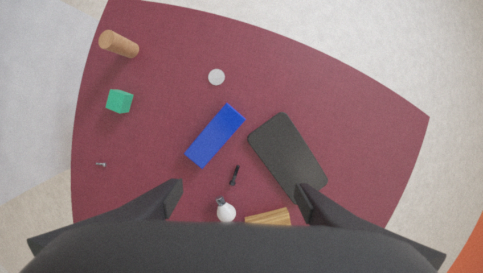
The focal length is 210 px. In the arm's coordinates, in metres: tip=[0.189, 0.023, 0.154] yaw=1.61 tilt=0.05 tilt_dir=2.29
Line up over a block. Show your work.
Block: at (215, 135)
Where the gripper would land: (235, 131)
Error right in the image ≈ -0.031 m
Error up in the image ≈ -0.004 m
Image right, in the arm's axes = (cos(yaw), sin(yaw)) = (cos(1.61), sin(1.61)) = (-0.039, 0.999)
Image up, in the arm's axes = (-sin(yaw), cos(yaw)) = (-0.999, -0.039)
Move = error right * image right + error up * image up = -0.031 * (-0.039, 0.999) + (-0.004) * (-0.999, -0.039) = (0.005, -0.031) m
Goal = tip + move = (0.189, 0.023) + (0.005, -0.031) = (0.194, -0.008) m
Length of the move = sqrt(0.005^2 + (-0.031)^2) = 0.031 m
Lined up already (within 0.02 m)? 0.031 >= 0.02, so no
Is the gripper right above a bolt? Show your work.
Bolt: at (233, 181)
Where the gripper would land: (235, 131)
Error right in the image ≈ -0.002 m
Error up in the image ≈ -0.080 m
Image right, in the arm's axes = (cos(yaw), sin(yaw)) = (cos(1.61), sin(1.61)) = (-0.039, 0.999)
Image up, in the arm's axes = (-sin(yaw), cos(yaw)) = (-0.999, -0.039)
Move = error right * image right + error up * image up = -0.002 * (-0.039, 0.999) + (-0.080) * (-0.999, -0.039) = (0.080, 0.001) m
Goal = tip + move = (0.189, 0.023) + (0.080, 0.001) = (0.269, 0.024) m
Length of the move = sqrt(0.080^2 + 0.001^2) = 0.080 m
Lined up (within 0.02 m)? 0.080 >= 0.02, so no
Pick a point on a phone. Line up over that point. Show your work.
Phone: at (286, 154)
Where the gripper would land: (235, 131)
Error right in the image ≈ 0.082 m
Error up in the image ≈ -0.034 m
Image right, in the arm's axes = (cos(yaw), sin(yaw)) = (cos(1.61), sin(1.61)) = (-0.039, 0.999)
Image up, in the arm's axes = (-sin(yaw), cos(yaw)) = (-0.999, -0.039)
Move = error right * image right + error up * image up = 0.082 * (-0.039, 0.999) + (-0.034) * (-0.999, -0.039) = (0.031, 0.083) m
Goal = tip + move = (0.189, 0.023) + (0.031, 0.083) = (0.220, 0.106) m
Length of the move = sqrt(0.031^2 + 0.083^2) = 0.089 m
Lined up already (within 0.02 m)? 0.089 >= 0.02, so no
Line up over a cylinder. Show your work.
Cylinder: at (118, 44)
Where the gripper would land: (235, 131)
Error right in the image ≈ -0.167 m
Error up in the image ≈ 0.127 m
Image right, in the arm's axes = (cos(yaw), sin(yaw)) = (cos(1.61), sin(1.61)) = (-0.039, 0.999)
Image up, in the arm's axes = (-sin(yaw), cos(yaw)) = (-0.999, -0.039)
Move = error right * image right + error up * image up = -0.167 * (-0.039, 0.999) + 0.127 * (-0.999, -0.039) = (-0.120, -0.172) m
Goal = tip + move = (0.189, 0.023) + (-0.120, -0.172) = (0.069, -0.149) m
Length of the move = sqrt((-0.120)^2 + (-0.172)^2) = 0.210 m
Lined up already (within 0.02 m)? 0.210 >= 0.02, so no
